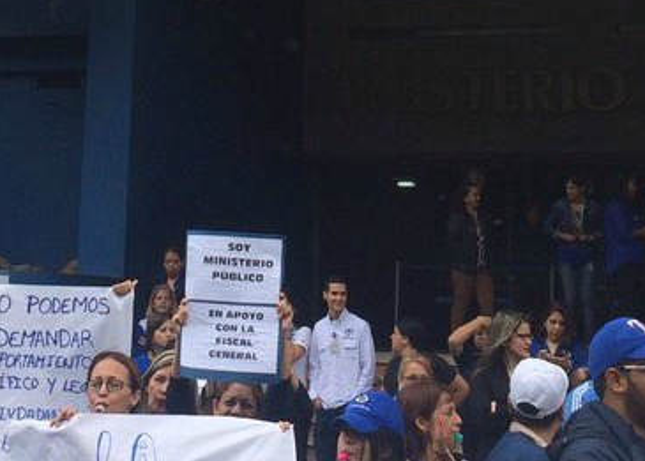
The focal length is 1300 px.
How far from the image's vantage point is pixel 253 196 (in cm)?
1719

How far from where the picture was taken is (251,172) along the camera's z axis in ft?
56.2

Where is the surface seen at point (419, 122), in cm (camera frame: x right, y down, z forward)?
(135, -150, 1831)

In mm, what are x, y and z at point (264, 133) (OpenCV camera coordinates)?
(-798, -1314, 17681)

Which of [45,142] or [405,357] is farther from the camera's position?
[45,142]

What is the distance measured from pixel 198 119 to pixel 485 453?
7.78 m

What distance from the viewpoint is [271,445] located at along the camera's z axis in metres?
4.56

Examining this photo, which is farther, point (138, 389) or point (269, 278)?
point (269, 278)

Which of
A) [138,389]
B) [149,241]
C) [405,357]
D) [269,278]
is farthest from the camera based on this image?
[149,241]

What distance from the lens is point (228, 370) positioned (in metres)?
7.53

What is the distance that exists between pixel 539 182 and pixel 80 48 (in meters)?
7.36

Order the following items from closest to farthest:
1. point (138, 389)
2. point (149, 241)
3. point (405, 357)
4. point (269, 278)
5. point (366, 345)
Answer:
point (138, 389)
point (405, 357)
point (269, 278)
point (366, 345)
point (149, 241)

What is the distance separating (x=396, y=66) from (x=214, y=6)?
349cm

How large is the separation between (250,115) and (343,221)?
308 cm

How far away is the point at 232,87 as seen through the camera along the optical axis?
54.0 feet

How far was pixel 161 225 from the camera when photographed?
14225 millimetres

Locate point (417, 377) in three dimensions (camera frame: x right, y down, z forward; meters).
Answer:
(0.40, 0.61, 5.39)

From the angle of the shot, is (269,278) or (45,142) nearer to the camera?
(269,278)

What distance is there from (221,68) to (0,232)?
338cm

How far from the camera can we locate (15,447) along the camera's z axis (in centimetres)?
439

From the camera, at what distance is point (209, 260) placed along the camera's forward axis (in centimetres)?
786

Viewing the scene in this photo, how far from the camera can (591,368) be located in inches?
162

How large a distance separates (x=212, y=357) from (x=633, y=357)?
12.7 feet
